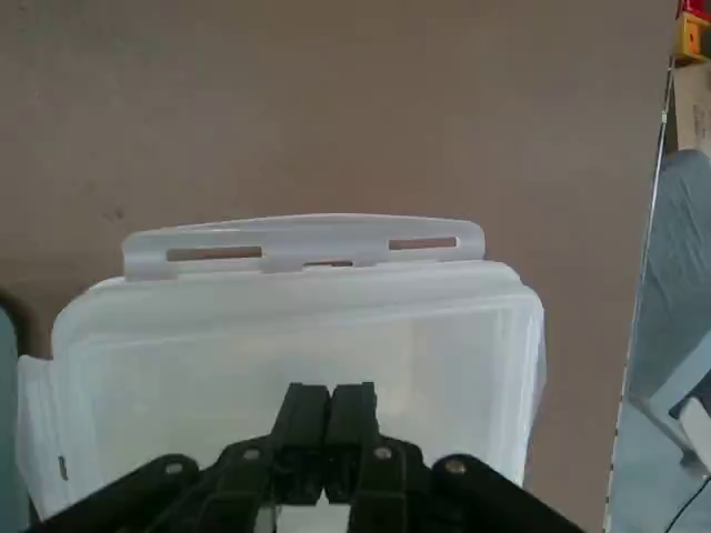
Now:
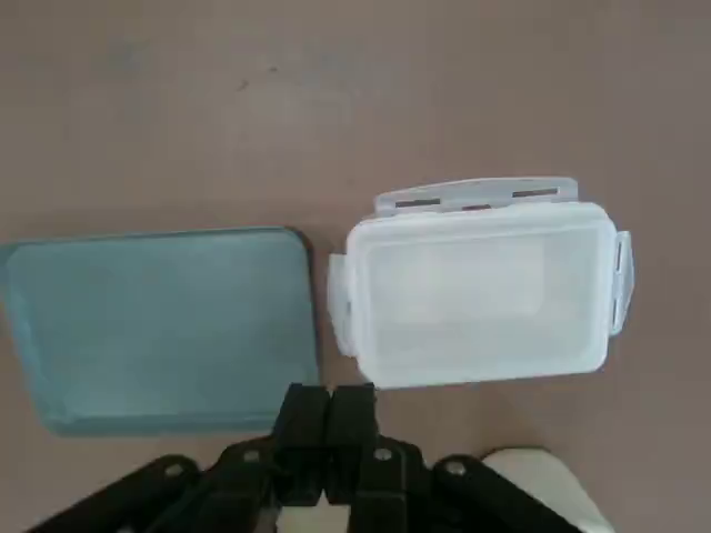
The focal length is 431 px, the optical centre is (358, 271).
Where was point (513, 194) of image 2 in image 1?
[390, 245]
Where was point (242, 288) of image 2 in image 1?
out of view
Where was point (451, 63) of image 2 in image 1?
[290, 55]
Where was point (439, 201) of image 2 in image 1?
[259, 252]
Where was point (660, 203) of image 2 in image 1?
[534, 270]
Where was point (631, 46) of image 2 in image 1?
[504, 82]
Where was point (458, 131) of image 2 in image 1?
[297, 153]
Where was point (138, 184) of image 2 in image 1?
out of view
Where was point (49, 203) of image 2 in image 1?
out of view
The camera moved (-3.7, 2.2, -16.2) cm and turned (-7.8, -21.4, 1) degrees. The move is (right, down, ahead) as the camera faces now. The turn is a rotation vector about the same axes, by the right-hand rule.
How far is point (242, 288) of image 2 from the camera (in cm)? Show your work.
In image 1: out of view, so can't triangulate
Estimated depth ≈ 48.7 cm
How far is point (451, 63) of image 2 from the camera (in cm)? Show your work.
In image 1: (290, 55)
Lens distortion: small
Without the rotation = (290, 55) rotated by (7.8, 21.4, -1) degrees = (450, -28)
Shift in y = -28 - 63 = -91 px
Pixels from centre = -28 - 271 = -299 px
Depth = (focal length * move down - pixels from centre * move ahead) / shift = (431 * 2.2 - (-299) * (-16.2)) / (-91) = (948.2 - 4843.8) / (-91) = -3895.6 / (-91) = 42.8 cm
